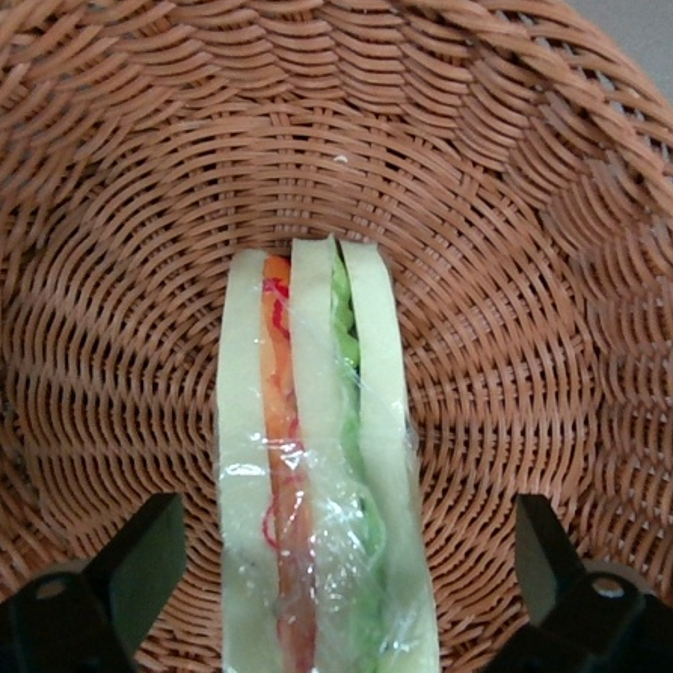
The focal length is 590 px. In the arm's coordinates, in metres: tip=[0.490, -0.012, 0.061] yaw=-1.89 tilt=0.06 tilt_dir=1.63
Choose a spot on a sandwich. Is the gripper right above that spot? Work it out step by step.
Sandwich: pixel (314, 462)
Going straight down, the gripper lands at: (354, 506)
Gap right in the picture ≈ -0.008 m
Gap up in the picture ≈ 0.020 m
Picture right, in the arm's axes = (cos(yaw), sin(yaw)) = (cos(-1.89), sin(-1.89)) = (-0.314, -0.949)
Picture up, in the arm's axes = (-sin(yaw), cos(yaw)) = (0.949, -0.314)
Move = gap right × picture right + gap up × picture up = -0.008 × (-0.314, -0.949) + 0.020 × (0.949, -0.314) = (0.021, 0.001) m
New position = tip + move = (0.490, -0.012) + (0.021, 0.001) = (0.511, -0.011) m
Length of the move = √(0.021² + 0.001²) = 0.021 m
Lined up (within 0.02 m)? 0.021 ≥ 0.02, so no
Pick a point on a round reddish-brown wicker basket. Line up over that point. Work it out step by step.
Round reddish-brown wicker basket: pixel (574, 251)
Going straight down, the gripper lands at: (354, 506)
Gap right in the picture ≈ 0.066 m
Gap up in the picture ≈ 0.068 m
Picture right, in the arm's axes = (cos(yaw), sin(yaw)) = (cos(-1.89), sin(-1.89)) = (-0.314, -0.949)
Picture up, in the arm's axes = (-sin(yaw), cos(yaw)) = (0.949, -0.314)
Move = gap right × picture right + gap up × picture up = 0.066 × (-0.314, -0.949) + 0.068 × (0.949, -0.314) = (0.044, -0.084) m
New position = tip + move = (0.490, -0.012) + (0.044, -0.084) = (0.534, -0.096) m
Length of the move = √(0.044² + (-0.084)²) = 0.095 m
Lined up before the move (within 0.02 m)? 0.095 ≥ 0.02, so no
